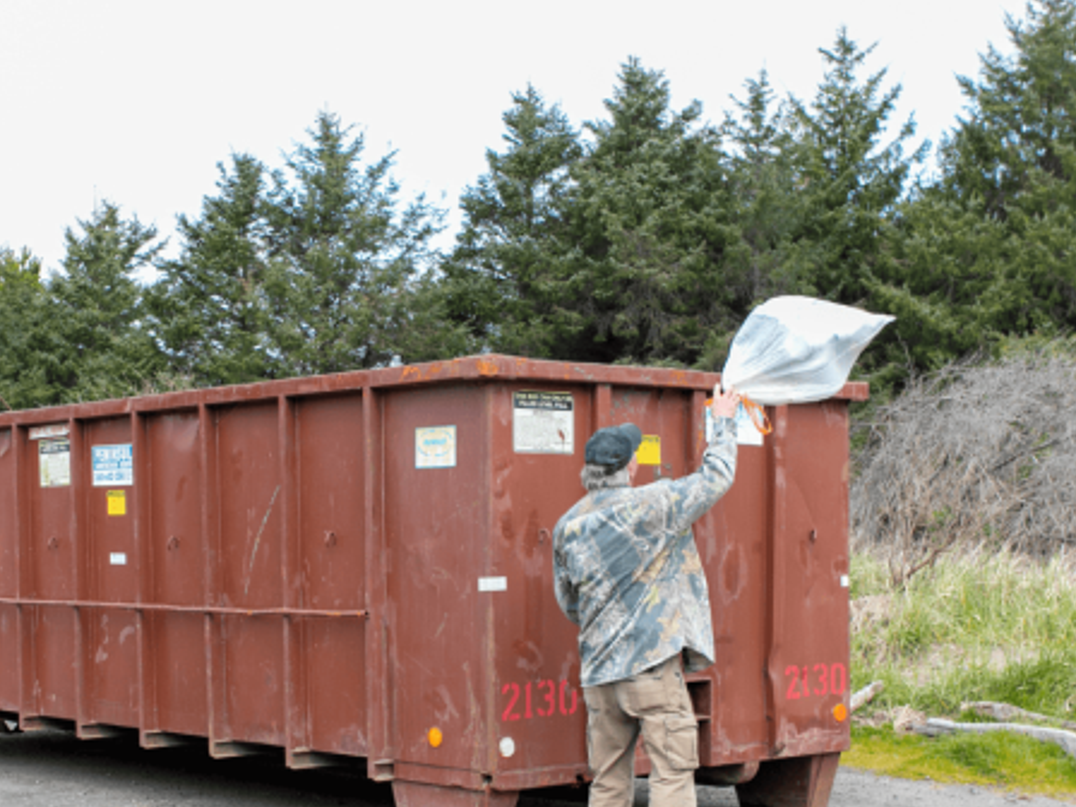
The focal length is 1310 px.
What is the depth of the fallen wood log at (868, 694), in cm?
987.5
